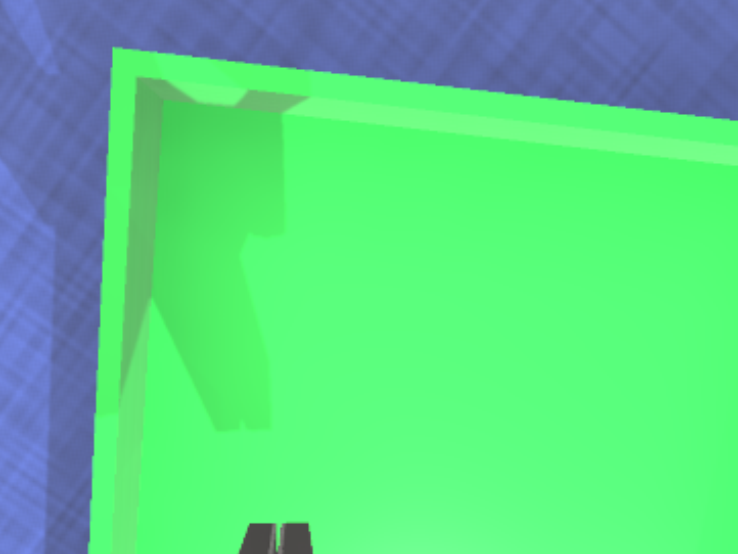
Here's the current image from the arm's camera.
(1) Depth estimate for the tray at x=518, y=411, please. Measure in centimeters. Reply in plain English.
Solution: Relative to the camera, the tray at x=518, y=411 sits at a depth of 17.7 centimeters.
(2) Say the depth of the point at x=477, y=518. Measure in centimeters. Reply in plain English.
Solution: The point at x=477, y=518 appears at a camera distance of 17.9 centimeters.
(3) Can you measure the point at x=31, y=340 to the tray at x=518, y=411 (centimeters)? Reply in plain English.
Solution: Measured point to point, the point at x=31, y=340 and the tray at x=518, y=411 are 13.4 centimeters apart.
